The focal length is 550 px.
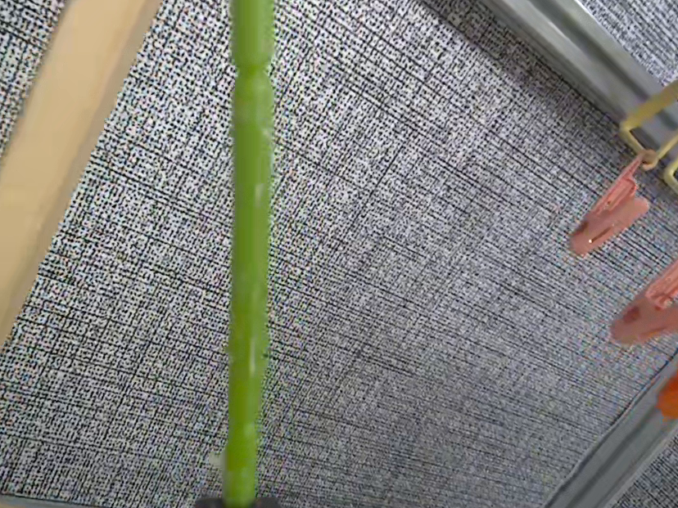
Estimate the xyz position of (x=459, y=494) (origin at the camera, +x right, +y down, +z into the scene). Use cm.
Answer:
(12.6, 25.1, 68.3)

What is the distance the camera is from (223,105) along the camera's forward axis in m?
0.357

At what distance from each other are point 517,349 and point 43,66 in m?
0.566

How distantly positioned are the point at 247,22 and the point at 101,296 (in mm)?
356

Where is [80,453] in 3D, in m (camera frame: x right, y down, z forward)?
(-0.207, 0.150, 0.417)

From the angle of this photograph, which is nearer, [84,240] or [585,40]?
[84,240]

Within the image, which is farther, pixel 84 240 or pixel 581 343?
pixel 581 343

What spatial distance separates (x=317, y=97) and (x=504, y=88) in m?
0.157

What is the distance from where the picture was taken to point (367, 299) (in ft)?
1.626

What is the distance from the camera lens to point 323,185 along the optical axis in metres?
0.420

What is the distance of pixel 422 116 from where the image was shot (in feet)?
1.416

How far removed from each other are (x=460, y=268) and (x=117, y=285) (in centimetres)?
30.3

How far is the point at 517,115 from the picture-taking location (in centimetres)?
47.3

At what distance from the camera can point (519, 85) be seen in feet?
1.506

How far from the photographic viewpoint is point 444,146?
455 millimetres

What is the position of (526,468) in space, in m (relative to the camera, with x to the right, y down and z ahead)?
(0.206, 0.231, 0.721)

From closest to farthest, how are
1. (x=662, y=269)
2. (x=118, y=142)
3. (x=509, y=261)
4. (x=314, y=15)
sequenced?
(x=118, y=142), (x=314, y=15), (x=509, y=261), (x=662, y=269)

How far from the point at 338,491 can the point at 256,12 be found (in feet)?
1.895

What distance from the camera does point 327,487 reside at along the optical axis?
574mm

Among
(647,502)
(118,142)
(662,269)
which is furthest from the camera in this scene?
(647,502)

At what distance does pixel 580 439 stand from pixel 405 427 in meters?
0.263

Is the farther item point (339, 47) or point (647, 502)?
point (647, 502)

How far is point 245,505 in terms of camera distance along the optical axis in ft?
0.301
